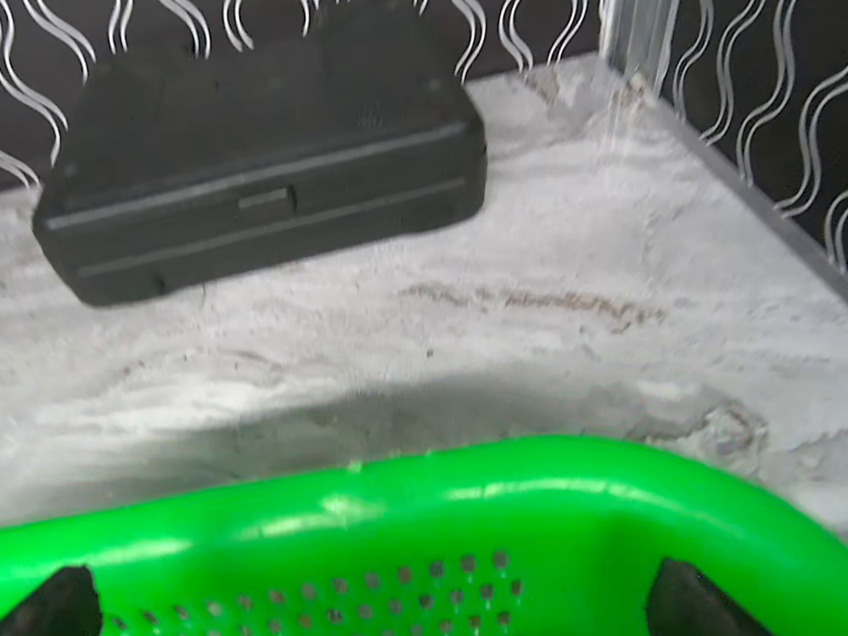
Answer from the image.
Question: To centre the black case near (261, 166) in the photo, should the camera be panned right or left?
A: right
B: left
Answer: B

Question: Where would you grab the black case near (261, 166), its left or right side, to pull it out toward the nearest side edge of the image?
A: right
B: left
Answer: B

